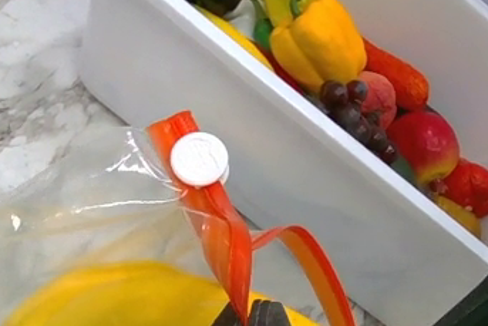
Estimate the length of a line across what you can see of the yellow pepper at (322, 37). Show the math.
Real span ~ 7.6 cm
Edge pixels: (283, 67), (351, 17)
Span in the image = sqrt((351 - 283)**2 + (67 - 17)**2) = 84 px
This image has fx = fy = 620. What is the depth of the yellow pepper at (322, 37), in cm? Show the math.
Distance from the camera = focal length * real span / span in the image = 620 * 7.6 / 84 = 56.1 cm
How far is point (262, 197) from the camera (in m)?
0.468
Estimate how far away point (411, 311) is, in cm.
47.9
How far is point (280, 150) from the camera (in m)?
0.419
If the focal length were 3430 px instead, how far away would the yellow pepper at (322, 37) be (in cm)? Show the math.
Distance from the camera = focal length * real span / span in the image = 3430 * 7.6 / 84 = 310.3 cm
